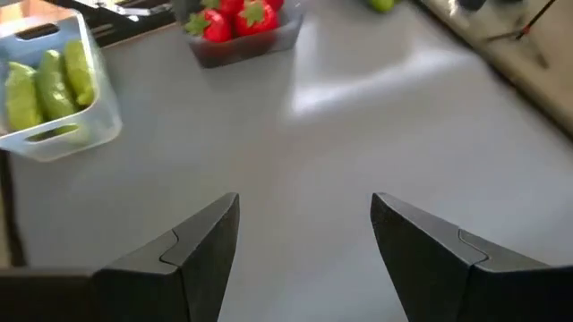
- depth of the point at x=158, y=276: 2.1 in
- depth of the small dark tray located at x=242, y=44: 18.3 in
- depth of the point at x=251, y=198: 15.4 in
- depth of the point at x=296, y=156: 16.4 in
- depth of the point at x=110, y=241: 14.8 in
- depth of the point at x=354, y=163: 16.2 in
